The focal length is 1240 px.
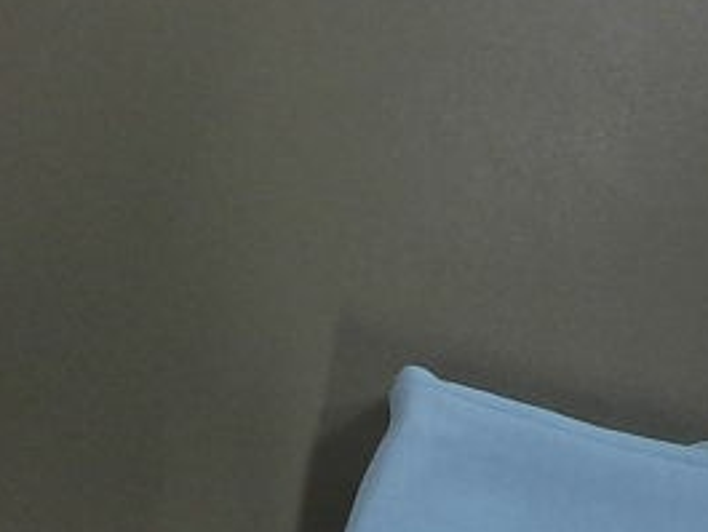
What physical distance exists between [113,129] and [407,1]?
7.5cm

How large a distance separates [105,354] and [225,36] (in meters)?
0.07

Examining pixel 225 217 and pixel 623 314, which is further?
pixel 623 314

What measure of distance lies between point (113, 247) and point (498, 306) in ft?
0.26

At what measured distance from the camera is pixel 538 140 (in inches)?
11.04

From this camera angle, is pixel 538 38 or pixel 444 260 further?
pixel 538 38

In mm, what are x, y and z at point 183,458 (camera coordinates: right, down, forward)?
(-31, 35, 233)

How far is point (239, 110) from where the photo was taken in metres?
0.26

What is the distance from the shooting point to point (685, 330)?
0.28 m

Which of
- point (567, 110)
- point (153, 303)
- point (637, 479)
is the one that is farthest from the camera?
point (567, 110)

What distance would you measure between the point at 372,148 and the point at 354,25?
0.097ft

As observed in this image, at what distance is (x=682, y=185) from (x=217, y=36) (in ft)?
0.37

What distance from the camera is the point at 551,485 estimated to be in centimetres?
25.4

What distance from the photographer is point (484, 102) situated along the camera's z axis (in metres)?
0.28

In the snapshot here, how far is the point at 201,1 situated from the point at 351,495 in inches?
4.22

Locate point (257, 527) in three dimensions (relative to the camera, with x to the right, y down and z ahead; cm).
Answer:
(-1.7, 4.8, 23.4)

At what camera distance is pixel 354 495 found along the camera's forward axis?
0.793 feet

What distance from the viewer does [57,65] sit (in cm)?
24.9

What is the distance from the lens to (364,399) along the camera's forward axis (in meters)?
0.25

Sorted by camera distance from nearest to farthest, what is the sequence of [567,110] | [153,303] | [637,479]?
[153,303], [637,479], [567,110]

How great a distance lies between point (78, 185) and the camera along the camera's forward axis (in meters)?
0.24

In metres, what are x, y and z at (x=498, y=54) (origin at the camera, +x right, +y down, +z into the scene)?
(0.033, -0.049, 0.284)

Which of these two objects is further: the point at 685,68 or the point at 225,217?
the point at 685,68
